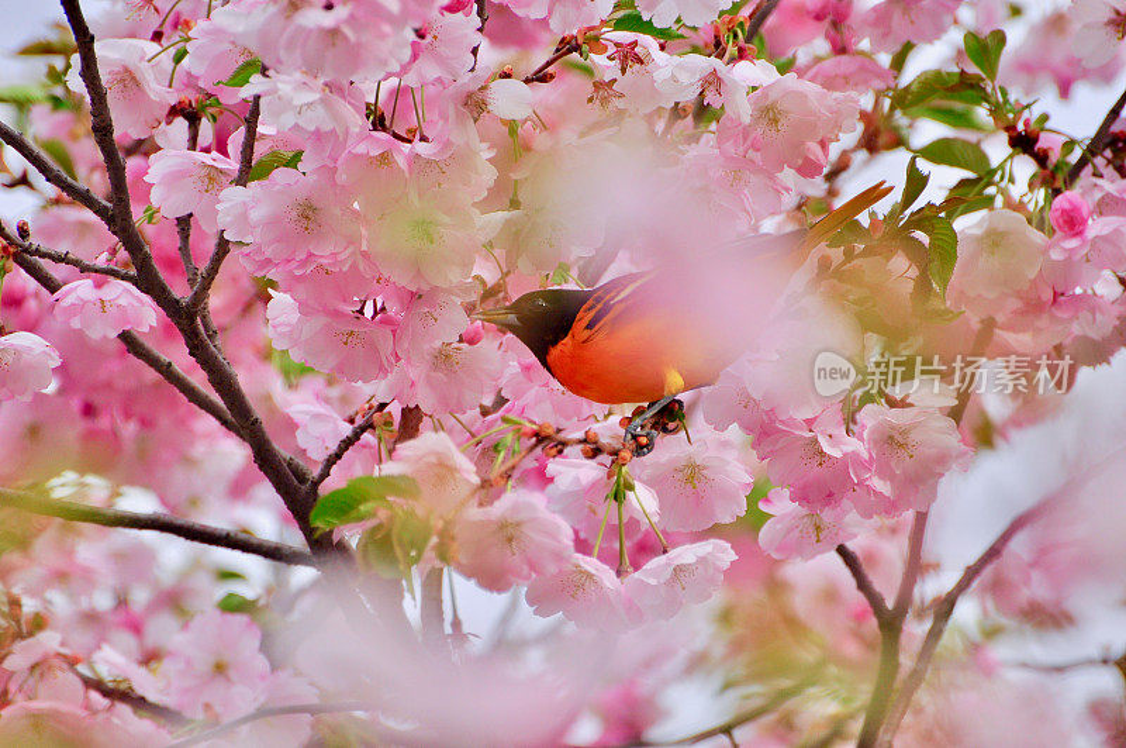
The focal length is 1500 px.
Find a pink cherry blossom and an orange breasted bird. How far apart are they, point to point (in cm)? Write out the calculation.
Pink cherry blossom: pixel (290, 220), depth ≈ 60.0 cm
Orange breasted bird: pixel (663, 317), depth ≈ 62.3 cm
Difference across the image ≈ 15.6 cm
Depth difference = 62.3 - 60.0 = 2.3 cm
Straight-line distance = √(difference across the image² + depth difference²) = √(15.6² + 2.3²) = 15.8 cm
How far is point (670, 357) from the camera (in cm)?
63.1
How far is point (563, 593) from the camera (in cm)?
63.5
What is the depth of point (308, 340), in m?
0.648
